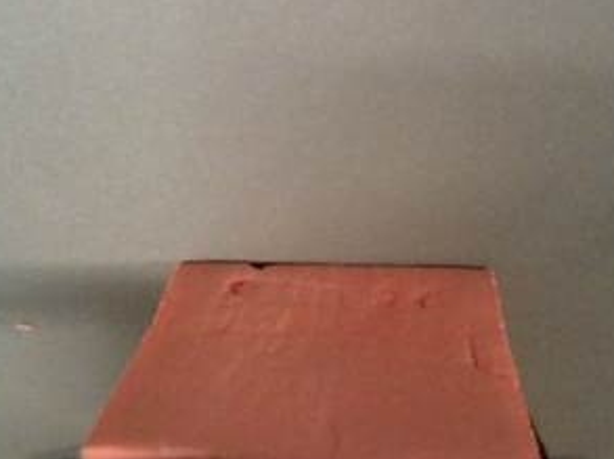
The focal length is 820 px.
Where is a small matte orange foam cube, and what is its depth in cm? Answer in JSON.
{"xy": [315, 453], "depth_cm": 10.8}
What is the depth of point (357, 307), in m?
0.145
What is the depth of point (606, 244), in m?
0.160
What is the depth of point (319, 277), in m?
0.154
